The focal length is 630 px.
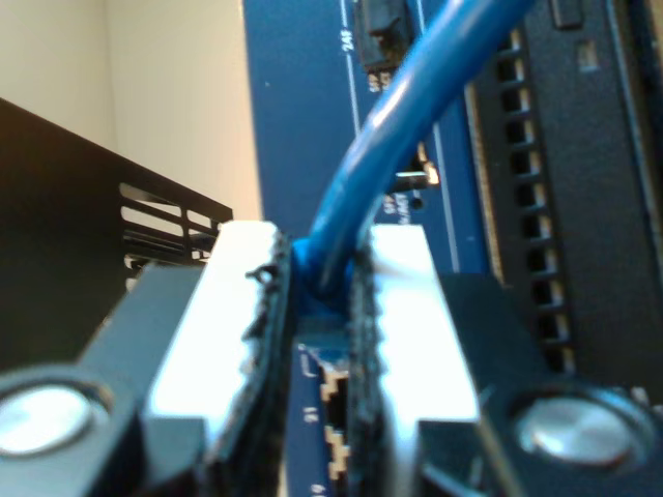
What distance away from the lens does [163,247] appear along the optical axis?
42.7 cm

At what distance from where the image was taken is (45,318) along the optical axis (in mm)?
296

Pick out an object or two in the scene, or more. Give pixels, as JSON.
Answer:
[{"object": "cable", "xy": [399, 146]}]

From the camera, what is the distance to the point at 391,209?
12.5 centimetres

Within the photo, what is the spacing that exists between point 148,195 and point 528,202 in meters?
0.349

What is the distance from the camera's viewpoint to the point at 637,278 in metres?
0.104

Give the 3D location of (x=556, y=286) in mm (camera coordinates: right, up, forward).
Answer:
(36, -7, 106)

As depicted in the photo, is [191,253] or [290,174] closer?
[290,174]

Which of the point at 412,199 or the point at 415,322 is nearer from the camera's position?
the point at 415,322

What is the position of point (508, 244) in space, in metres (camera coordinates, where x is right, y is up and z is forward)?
(0.029, 0.000, 0.109)

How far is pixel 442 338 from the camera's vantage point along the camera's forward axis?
74 mm

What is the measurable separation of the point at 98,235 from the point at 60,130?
0.059 m

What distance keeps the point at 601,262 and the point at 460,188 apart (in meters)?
0.030

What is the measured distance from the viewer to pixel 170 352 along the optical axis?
72 millimetres

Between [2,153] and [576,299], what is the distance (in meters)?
0.265

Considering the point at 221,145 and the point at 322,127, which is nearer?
the point at 322,127

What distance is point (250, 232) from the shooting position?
0.101m

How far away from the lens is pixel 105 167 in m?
0.369
